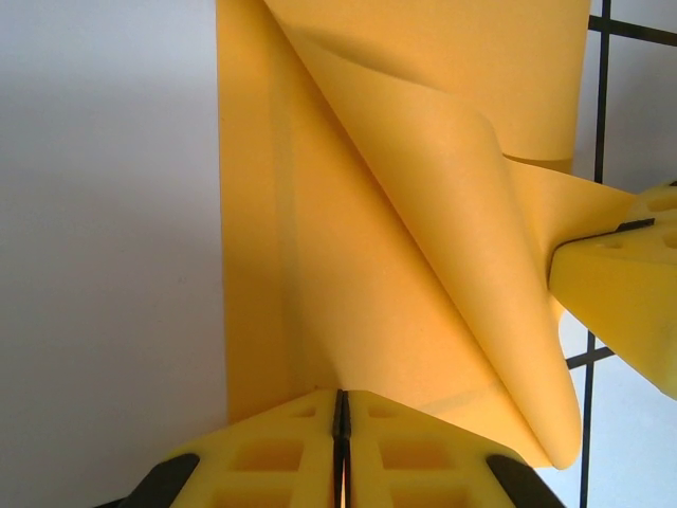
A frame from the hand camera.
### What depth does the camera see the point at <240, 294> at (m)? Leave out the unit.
0.082

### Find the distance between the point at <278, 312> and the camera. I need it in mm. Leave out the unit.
85

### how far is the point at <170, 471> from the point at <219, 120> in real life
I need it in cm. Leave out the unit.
5.9

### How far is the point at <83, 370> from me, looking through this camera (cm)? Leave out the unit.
7.2

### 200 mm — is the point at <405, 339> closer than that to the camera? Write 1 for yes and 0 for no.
1

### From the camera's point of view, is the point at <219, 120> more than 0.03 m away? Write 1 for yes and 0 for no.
1

